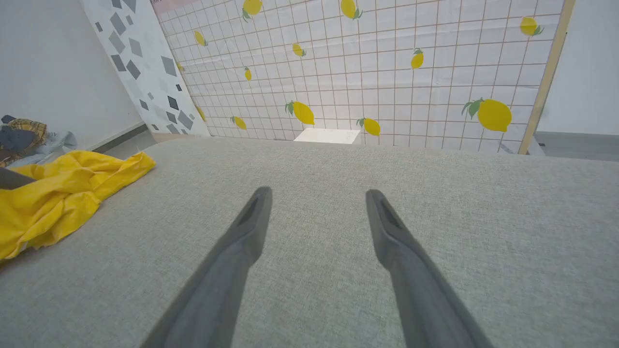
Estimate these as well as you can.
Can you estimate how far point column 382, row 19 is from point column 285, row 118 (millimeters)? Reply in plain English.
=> Looks like 476 mm.
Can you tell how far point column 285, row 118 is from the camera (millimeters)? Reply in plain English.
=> 952 mm from the camera.
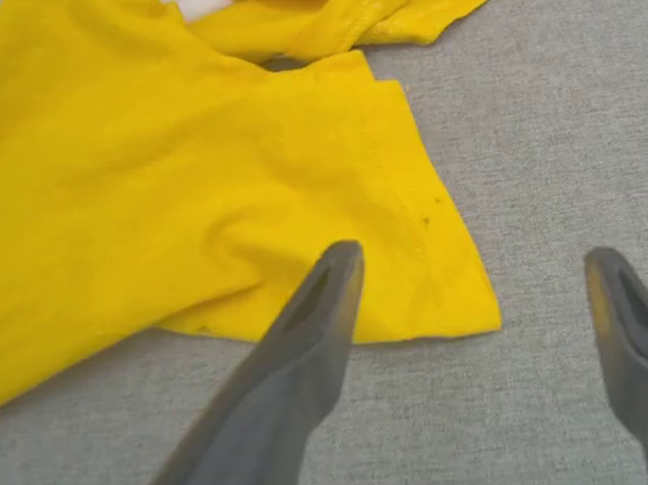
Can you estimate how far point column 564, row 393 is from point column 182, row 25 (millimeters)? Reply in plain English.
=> Looks like 193 mm.
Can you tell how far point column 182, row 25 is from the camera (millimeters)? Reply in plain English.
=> 231 mm from the camera.
